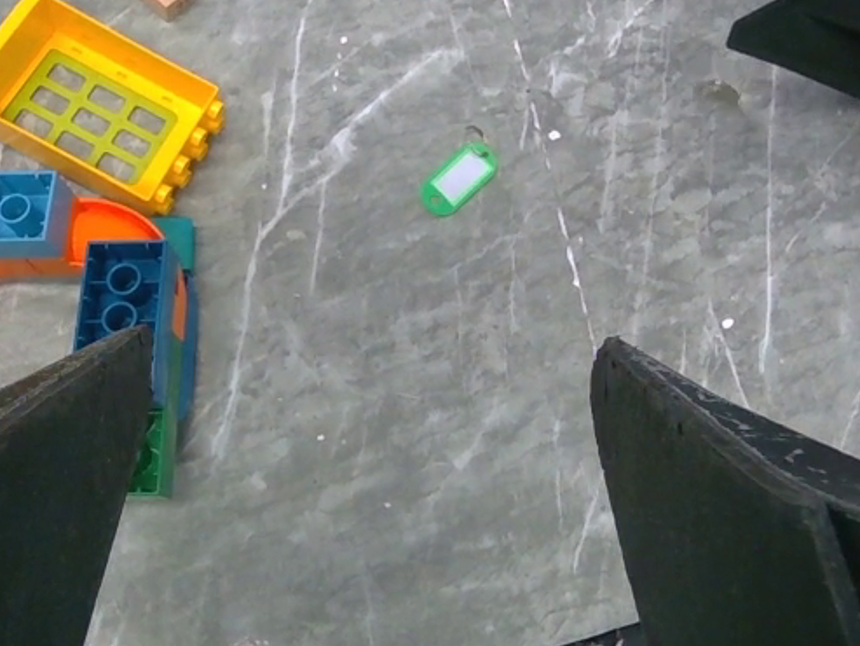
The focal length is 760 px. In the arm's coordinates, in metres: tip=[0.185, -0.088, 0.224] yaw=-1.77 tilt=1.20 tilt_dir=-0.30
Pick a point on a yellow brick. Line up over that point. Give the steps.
Yellow brick: at (91, 100)
Spot straight below the gripper: (272, 426)
Offset right in the picture ≈ -0.096 m
Offset up in the picture ≈ 0.152 m
Picture right, in the arm's axes = (cos(yaw), sin(yaw)) = (cos(-1.77), sin(-1.77)) = (-0.198, -0.980)
Picture up, in the arm's axes = (-sin(yaw), cos(yaw)) = (0.980, -0.198)
Move = offset right × picture right + offset up × picture up = -0.096 × (-0.198, -0.980) + 0.152 × (0.980, -0.198) = (0.168, 0.064) m
New position = tip + move = (0.185, -0.088) + (0.168, 0.064) = (0.353, -0.024) m
Distance to move = √(0.168² + 0.064²) = 0.180 m
Already lined up (within 0.02 m)? 0.180 ≥ 0.02, so no
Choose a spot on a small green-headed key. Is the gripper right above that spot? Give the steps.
Small green-headed key: at (461, 177)
Spot straight below the gripper: (272, 426)
Offset right in the picture ≈ 0.091 m
Offset up in the picture ≈ 0.131 m
Picture right, in the arm's axes = (cos(yaw), sin(yaw)) = (cos(-1.77), sin(-1.77)) = (-0.198, -0.980)
Picture up, in the arm's axes = (-sin(yaw), cos(yaw)) = (0.980, -0.198)
Move = offset right × picture right + offset up × picture up = 0.091 × (-0.198, -0.980) + 0.131 × (0.980, -0.198) = (0.110, -0.115) m
New position = tip + move = (0.185, -0.088) + (0.110, -0.115) = (0.295, -0.203) m
Distance to move = √(0.110² + (-0.115)²) = 0.159 m
Lined up (within 0.02 m)? 0.159 ≥ 0.02, so no
